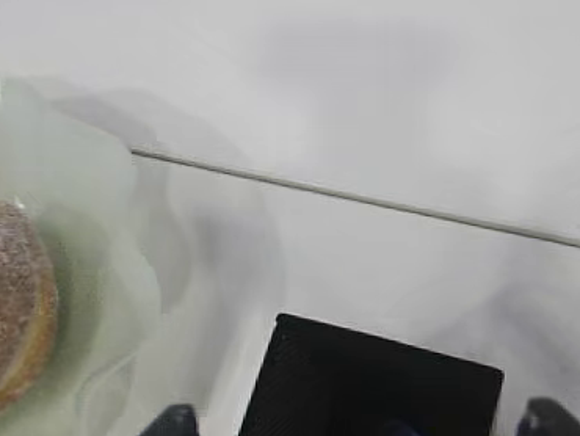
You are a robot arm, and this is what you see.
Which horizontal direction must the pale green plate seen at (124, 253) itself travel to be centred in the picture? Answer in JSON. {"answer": "right"}
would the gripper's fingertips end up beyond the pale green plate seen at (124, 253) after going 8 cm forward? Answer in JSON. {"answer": false}
